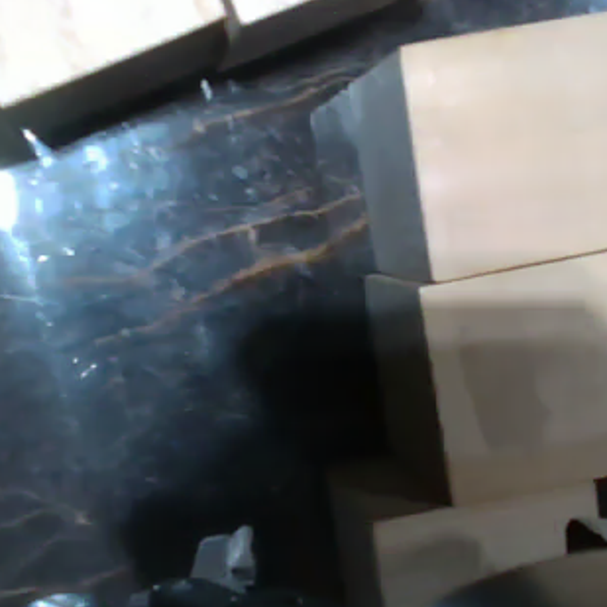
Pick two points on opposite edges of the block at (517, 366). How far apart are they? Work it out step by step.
Actual size ≈ 5.8 cm
Opposite edges: (506, 271), (533, 491)
Size in pixels = √((533 − 506)² + (491 − 271)²) = 222 px
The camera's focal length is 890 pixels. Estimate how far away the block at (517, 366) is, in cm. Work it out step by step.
Distance from the camera = focal length × actual size / size in pixels = 890 × 5.8 / 222 = 23.3 cm
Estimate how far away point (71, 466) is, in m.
0.274
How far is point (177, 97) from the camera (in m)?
0.266
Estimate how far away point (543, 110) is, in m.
0.221
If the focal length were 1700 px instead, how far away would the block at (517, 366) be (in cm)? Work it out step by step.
Distance from the camera = focal length × actual size / size in pixels = 1700 × 5.8 / 222 = 44.4 cm
